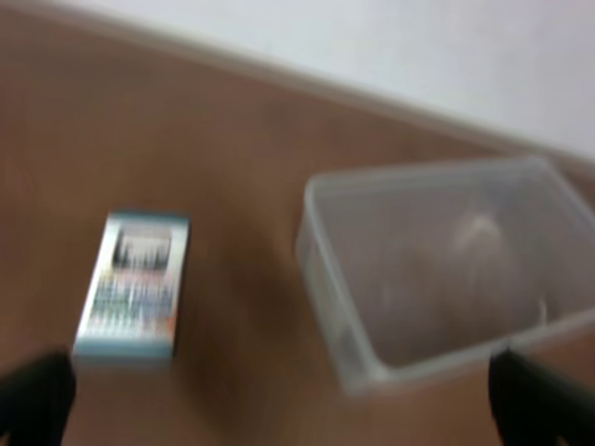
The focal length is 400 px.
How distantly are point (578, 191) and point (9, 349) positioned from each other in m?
0.747

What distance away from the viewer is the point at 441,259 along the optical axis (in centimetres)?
48.0

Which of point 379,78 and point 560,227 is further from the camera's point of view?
point 379,78

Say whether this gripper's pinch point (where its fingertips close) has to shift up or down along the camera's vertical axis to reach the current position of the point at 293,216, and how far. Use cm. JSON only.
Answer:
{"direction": "up", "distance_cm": 4.2}

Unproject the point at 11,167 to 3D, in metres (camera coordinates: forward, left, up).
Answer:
(0.415, 0.299, 0.058)

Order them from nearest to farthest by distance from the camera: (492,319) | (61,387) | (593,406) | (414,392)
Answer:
1. (593,406)
2. (61,387)
3. (414,392)
4. (492,319)

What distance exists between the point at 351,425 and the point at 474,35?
50.1 cm

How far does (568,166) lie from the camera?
650 mm

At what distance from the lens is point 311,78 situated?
62.2 cm

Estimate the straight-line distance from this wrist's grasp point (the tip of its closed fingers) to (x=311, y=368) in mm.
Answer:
293

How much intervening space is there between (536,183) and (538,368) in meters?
0.460

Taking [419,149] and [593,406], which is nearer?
[593,406]

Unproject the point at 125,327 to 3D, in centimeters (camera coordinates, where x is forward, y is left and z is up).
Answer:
(33.1, 14.2, -8.7)

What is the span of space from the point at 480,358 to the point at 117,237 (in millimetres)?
373

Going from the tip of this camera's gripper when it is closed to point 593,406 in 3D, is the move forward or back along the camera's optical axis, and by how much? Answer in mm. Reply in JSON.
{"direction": "back", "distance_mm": 30}

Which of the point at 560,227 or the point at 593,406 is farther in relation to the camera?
the point at 560,227

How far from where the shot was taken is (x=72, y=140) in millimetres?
453

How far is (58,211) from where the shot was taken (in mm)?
400

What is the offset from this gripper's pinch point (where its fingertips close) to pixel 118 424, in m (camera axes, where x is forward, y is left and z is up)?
(0.215, 0.138, -0.123)

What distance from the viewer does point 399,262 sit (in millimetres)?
463

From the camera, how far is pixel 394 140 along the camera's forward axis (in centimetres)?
58.4

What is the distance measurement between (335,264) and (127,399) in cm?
20.0

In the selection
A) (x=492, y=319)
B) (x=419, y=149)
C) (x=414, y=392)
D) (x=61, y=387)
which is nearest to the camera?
(x=61, y=387)

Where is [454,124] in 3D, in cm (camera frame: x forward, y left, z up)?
(64.0, -24.9, 15.7)

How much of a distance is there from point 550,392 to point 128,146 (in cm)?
47.9

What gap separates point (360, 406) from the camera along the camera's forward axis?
0.361 metres

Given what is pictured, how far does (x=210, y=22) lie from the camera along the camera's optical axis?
22.83 inches
